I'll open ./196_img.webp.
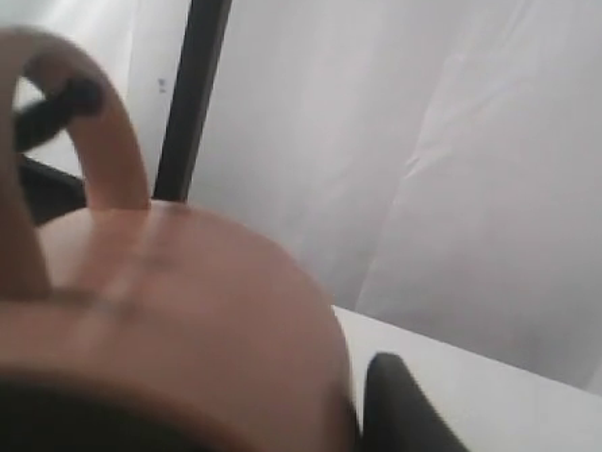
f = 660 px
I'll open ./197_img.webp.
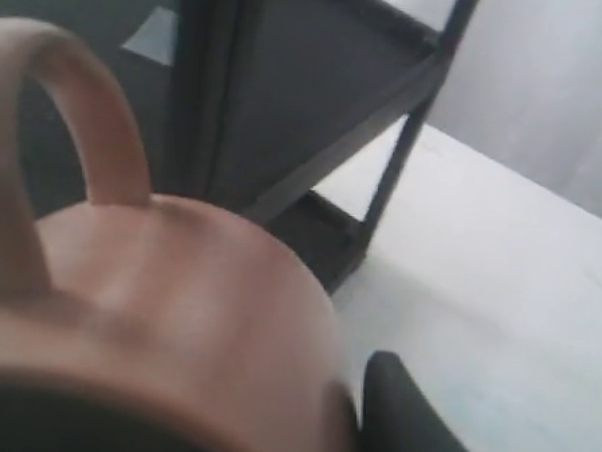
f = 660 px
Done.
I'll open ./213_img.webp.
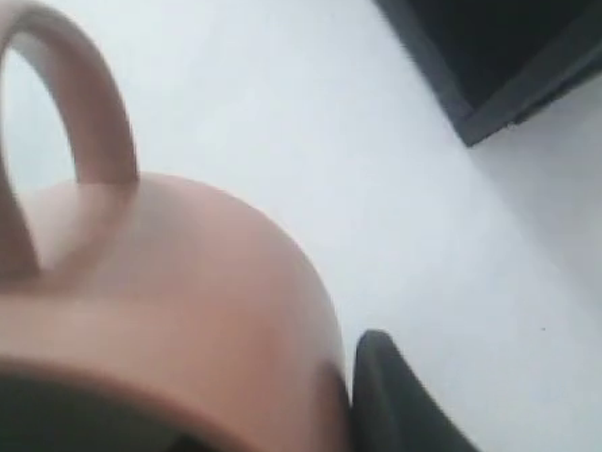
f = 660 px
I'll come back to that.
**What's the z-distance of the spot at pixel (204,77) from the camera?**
Roughly 29 centimeters.

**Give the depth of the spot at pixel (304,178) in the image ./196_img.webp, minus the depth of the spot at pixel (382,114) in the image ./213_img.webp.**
29 centimeters.

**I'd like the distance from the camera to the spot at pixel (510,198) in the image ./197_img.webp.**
Roughly 57 centimeters.

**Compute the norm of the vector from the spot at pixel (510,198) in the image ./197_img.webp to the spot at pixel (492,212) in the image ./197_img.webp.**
Roughly 3 centimeters.

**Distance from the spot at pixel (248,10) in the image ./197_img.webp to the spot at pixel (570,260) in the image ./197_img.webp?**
Roughly 44 centimeters.

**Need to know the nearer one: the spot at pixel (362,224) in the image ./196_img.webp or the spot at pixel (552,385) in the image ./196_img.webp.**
The spot at pixel (552,385) in the image ./196_img.webp.

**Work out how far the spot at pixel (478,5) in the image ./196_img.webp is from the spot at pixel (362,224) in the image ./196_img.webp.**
Roughly 21 centimeters.

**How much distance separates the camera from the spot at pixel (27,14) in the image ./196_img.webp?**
Roughly 57 centimeters.

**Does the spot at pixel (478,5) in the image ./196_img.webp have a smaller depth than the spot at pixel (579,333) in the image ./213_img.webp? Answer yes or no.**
No.

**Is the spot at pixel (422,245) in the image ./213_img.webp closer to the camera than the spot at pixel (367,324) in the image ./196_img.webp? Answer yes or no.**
Yes.

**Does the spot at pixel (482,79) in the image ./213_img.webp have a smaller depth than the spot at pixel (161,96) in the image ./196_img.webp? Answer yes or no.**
Yes.

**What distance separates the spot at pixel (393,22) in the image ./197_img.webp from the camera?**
Roughly 35 centimeters.

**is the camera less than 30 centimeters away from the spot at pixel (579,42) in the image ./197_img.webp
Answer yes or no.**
No.

